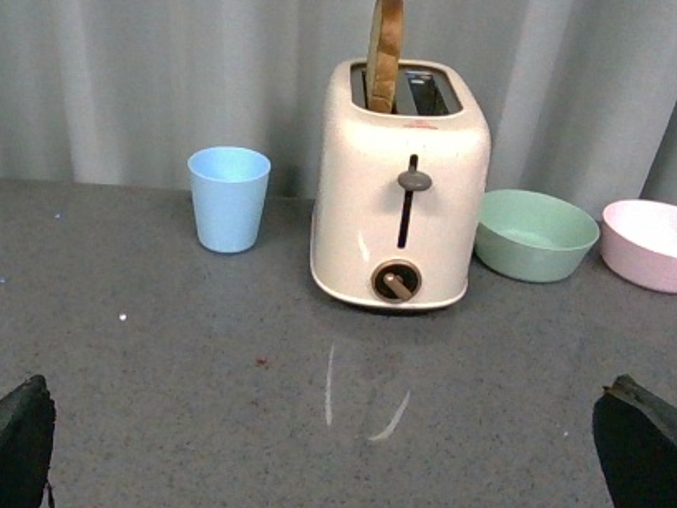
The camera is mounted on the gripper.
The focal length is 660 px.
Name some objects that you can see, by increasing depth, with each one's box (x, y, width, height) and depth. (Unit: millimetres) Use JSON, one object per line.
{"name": "cream toaster", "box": [310, 55, 181, 255], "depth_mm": 492}
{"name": "blue cup", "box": [188, 146, 82, 108], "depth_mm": 596}
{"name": "green bowl", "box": [475, 189, 126, 93], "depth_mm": 697}

